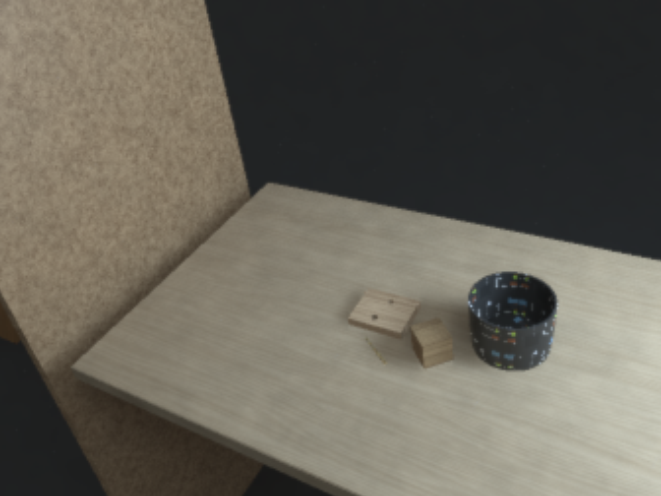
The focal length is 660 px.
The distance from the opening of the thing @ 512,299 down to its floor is 3in.
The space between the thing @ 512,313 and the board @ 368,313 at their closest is 4in.
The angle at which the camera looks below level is 37 degrees.
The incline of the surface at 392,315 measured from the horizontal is 0 degrees.
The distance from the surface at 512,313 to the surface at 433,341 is 6in.
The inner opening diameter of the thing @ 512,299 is 5in.
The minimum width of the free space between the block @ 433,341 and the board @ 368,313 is 1in.
